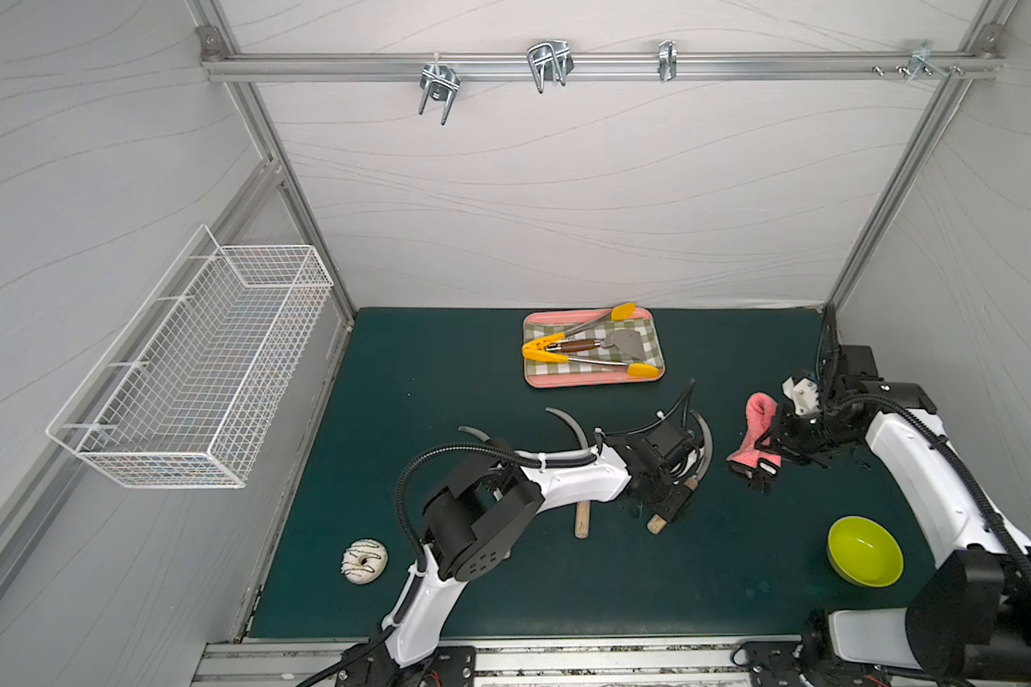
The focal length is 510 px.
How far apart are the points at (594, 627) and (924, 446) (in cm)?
53.6
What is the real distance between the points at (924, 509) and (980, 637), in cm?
11.1
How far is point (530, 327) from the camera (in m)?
1.191
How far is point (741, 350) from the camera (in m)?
1.190
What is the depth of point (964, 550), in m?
0.438
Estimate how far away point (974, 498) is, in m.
0.469
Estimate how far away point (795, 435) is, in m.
0.740
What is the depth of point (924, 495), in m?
0.503
